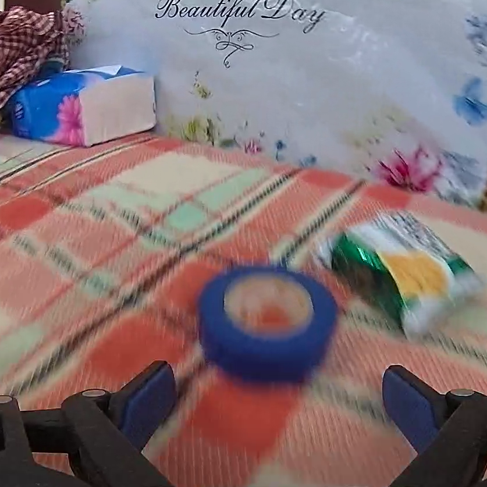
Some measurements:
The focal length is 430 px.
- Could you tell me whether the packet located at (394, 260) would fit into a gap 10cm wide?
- Yes
